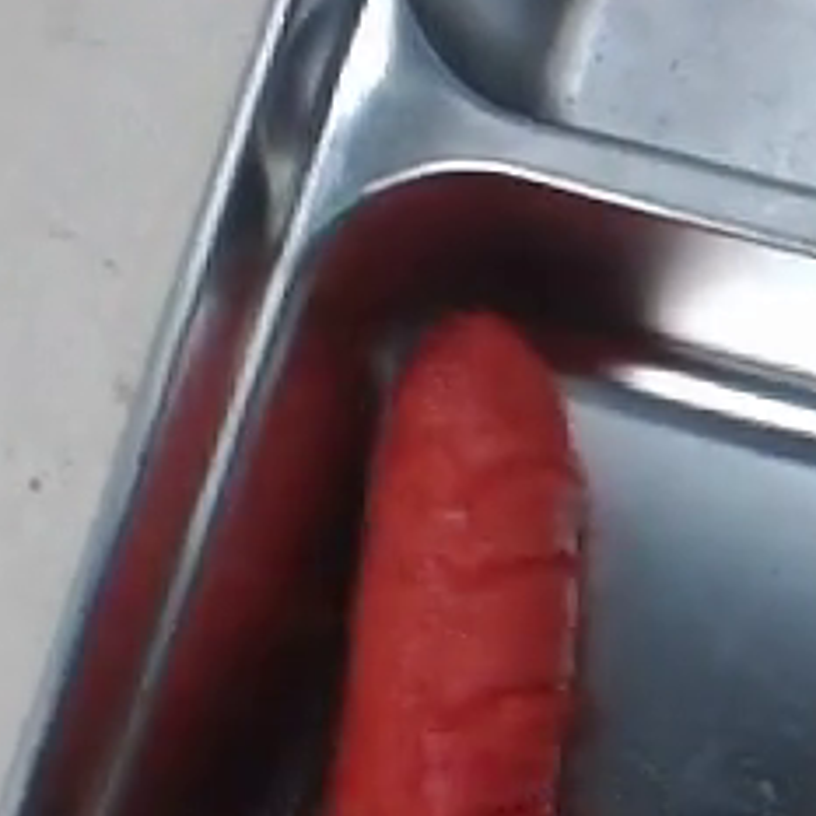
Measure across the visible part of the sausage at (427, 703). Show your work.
Real size ~ 2.7 cm
Endpoints: (345, 693), (564, 722)
Apparent size = sqrt((564 - 345)**2 + (722 - 693)**2) = 221 px
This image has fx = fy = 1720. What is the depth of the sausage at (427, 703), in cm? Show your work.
Depth = focal length * real size / apparent size = 1720 * 2.7 / 221 = 21.0 cm
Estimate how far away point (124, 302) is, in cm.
24.8
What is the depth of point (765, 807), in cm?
22.5
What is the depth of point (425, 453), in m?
0.210
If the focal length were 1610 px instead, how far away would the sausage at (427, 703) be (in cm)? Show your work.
Depth = focal length * real size / apparent size = 1610 * 2.7 / 221 = 19.7 cm
